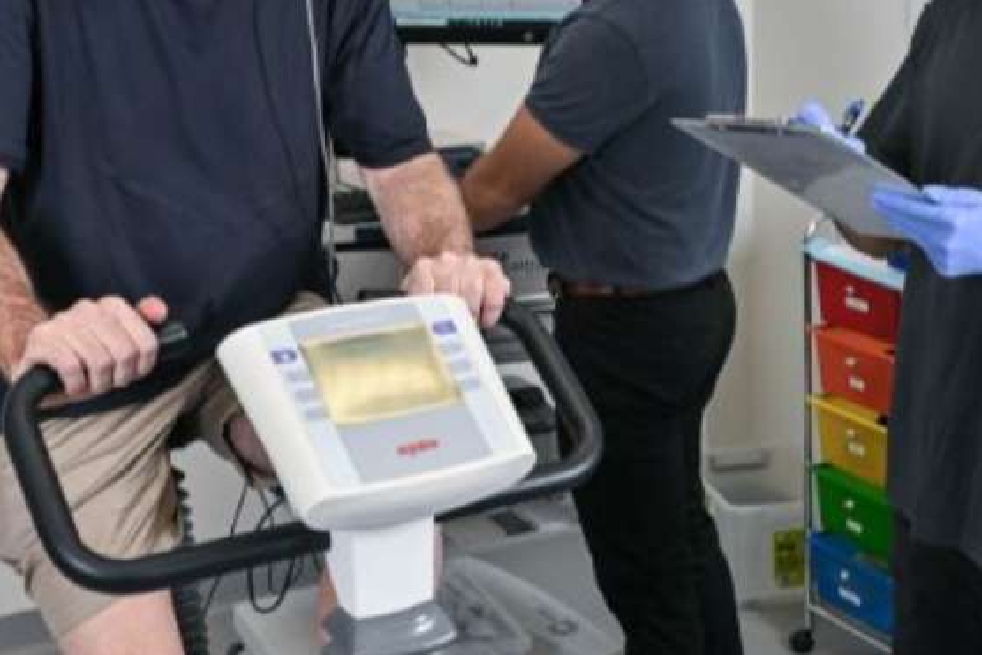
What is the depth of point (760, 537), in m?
3.23
